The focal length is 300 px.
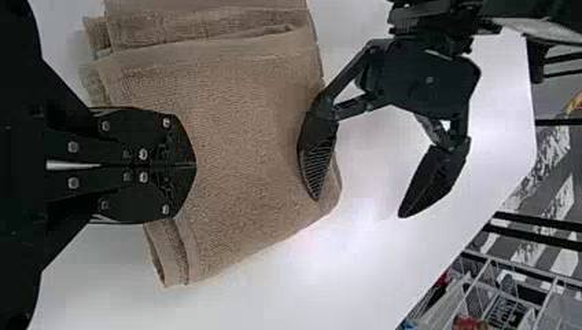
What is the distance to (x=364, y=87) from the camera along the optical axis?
0.250m

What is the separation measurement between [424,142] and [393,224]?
0.430 ft

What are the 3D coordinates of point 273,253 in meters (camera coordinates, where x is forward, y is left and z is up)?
(0.301, 0.022, -0.091)

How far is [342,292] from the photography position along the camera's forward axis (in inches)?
14.07

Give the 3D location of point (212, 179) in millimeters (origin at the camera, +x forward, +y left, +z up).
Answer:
(229, 64, -12)

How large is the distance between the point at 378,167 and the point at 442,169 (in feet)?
0.355

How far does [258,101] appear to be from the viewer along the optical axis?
24.8 cm

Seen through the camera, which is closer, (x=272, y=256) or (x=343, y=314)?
(x=272, y=256)

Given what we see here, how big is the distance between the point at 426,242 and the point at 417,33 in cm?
33.4

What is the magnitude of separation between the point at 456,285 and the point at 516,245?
1318 mm

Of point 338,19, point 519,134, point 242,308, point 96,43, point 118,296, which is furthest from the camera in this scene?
point 519,134

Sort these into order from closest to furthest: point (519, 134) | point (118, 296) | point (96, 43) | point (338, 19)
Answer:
point (96, 43), point (118, 296), point (338, 19), point (519, 134)

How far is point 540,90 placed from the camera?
9.380ft

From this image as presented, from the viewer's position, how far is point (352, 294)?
0.367 m

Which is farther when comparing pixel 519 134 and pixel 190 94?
pixel 519 134

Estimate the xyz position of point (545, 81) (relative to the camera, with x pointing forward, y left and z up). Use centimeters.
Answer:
(291.9, -247.2, 80.9)

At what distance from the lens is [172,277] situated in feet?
0.692

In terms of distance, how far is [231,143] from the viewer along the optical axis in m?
0.238

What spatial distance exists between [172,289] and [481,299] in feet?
7.786

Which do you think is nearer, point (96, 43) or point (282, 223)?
point (96, 43)

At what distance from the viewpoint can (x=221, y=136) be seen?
0.233 meters

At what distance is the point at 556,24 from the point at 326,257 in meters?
0.281

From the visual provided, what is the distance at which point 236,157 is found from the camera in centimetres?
24.1
